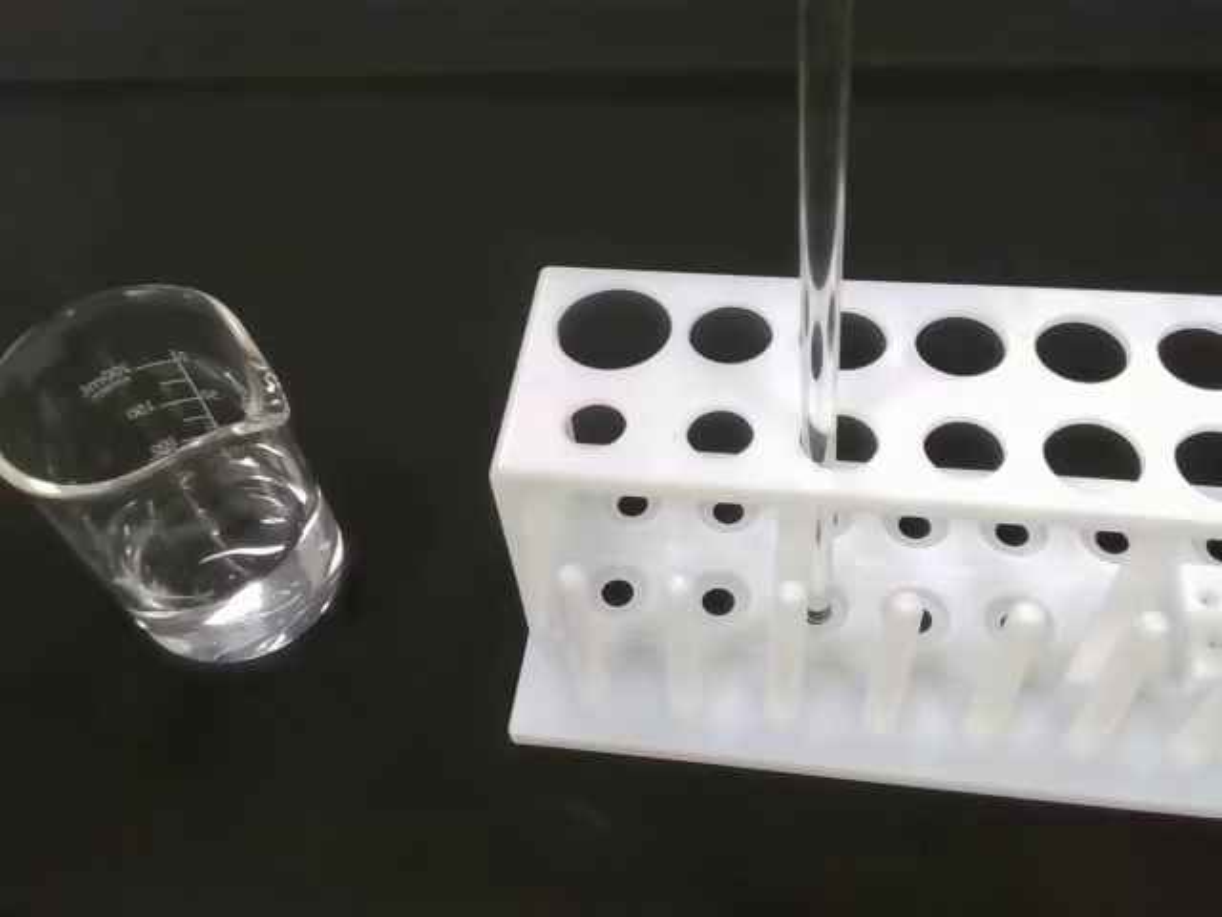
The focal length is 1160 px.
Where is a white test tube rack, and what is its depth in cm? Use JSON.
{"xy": [900, 554], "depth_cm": 35.1}
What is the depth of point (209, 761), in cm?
33.2
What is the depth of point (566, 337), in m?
0.31
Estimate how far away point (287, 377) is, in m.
0.42
